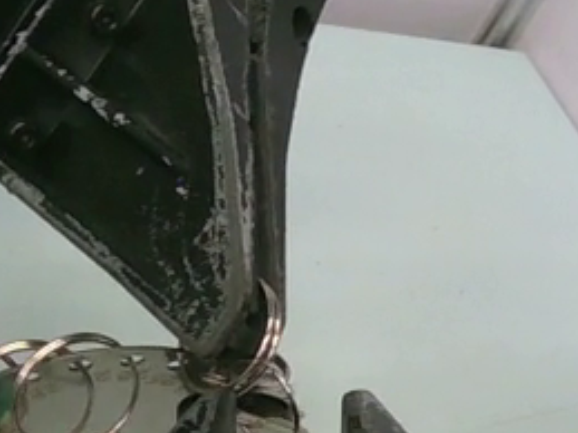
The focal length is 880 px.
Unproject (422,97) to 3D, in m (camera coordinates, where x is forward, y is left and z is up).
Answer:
(0.817, -0.123, 0.108)

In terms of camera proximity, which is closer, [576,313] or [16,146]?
[16,146]

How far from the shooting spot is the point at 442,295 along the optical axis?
2.106ft

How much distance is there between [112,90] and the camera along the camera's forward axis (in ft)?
0.60

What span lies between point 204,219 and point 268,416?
37 mm

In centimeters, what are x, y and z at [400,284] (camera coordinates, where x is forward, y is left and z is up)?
(63.4, -8.1, -5.0)

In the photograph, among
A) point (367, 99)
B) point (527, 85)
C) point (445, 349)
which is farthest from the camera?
point (527, 85)

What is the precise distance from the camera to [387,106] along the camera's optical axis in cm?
78.5

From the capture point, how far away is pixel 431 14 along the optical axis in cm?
93.6

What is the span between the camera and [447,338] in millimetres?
613

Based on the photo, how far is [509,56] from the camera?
93.4 centimetres

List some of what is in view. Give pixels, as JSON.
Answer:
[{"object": "keyring", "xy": [259, 358]}]

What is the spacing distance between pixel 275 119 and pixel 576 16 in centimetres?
79.7

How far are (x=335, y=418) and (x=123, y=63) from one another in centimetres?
38.5

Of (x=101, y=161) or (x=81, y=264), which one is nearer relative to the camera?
(x=101, y=161)

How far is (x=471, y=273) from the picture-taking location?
673 millimetres

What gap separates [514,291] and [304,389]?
0.22 metres

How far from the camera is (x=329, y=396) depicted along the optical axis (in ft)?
1.77
